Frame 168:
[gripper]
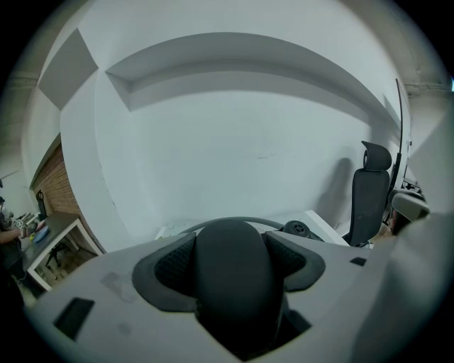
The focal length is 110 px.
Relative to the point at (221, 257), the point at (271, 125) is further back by 33.2 cm.
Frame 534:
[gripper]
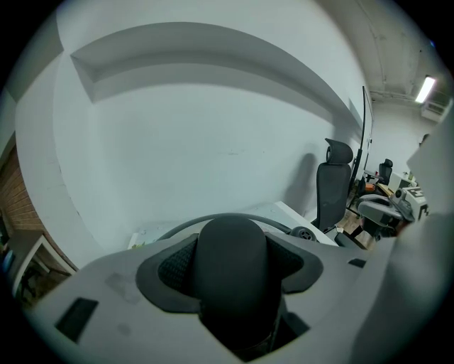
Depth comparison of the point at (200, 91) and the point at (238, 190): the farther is the point at (238, 190).
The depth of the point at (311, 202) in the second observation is 100.4 cm.
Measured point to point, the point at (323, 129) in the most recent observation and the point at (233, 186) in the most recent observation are 91.9 cm apart.
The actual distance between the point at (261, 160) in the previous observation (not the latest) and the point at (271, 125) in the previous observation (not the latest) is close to 15.7 cm.
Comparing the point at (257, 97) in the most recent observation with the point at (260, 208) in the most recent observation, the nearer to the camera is the point at (257, 97) in the most recent observation.
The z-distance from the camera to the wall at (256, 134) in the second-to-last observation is 41.9 cm.
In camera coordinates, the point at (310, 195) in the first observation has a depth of 55.8 cm.
